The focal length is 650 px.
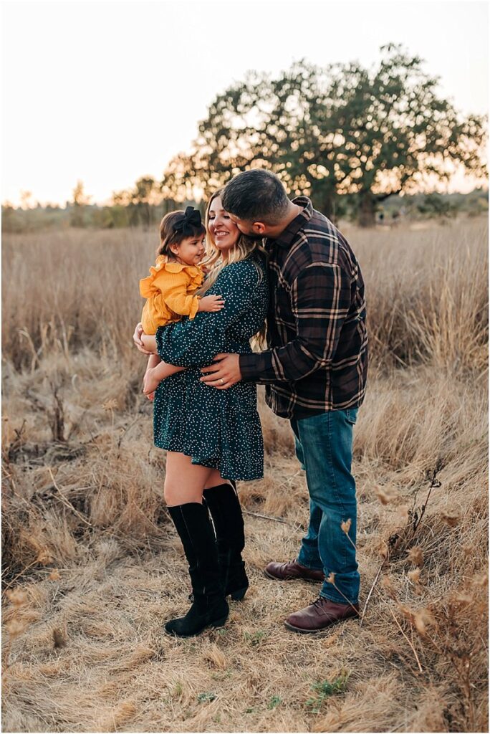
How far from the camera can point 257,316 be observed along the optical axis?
2.36 meters

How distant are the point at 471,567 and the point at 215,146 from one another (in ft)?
49.8

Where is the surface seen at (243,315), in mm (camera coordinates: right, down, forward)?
(-6, -182, 2316)

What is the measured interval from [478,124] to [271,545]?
1990cm

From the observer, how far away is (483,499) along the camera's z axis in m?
3.10

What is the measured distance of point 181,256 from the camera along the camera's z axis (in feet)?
7.53

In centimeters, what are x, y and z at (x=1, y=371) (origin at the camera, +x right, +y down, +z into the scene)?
(-224, 4, 602)

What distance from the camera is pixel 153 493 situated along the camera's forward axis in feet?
12.0

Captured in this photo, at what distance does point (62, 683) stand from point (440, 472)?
86.9 inches

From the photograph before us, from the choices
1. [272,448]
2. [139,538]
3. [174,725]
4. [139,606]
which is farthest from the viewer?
[272,448]

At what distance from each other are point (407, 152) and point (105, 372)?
1668 cm

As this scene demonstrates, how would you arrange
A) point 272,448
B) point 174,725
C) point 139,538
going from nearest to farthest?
point 174,725 < point 139,538 < point 272,448

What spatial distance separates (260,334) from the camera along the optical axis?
2596 millimetres

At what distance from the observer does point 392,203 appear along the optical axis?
77.8 feet

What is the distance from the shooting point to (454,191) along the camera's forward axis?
39.9 feet

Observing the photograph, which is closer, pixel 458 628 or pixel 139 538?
pixel 458 628

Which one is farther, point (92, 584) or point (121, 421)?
point (121, 421)

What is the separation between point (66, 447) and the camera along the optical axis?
4352 millimetres

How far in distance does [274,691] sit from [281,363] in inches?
45.6

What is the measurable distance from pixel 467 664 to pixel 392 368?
10.7 ft

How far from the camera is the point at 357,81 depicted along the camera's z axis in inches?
799

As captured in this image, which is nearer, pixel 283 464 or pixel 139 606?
pixel 139 606

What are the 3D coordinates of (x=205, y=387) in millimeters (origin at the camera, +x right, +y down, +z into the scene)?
(-143, 75, 2383)
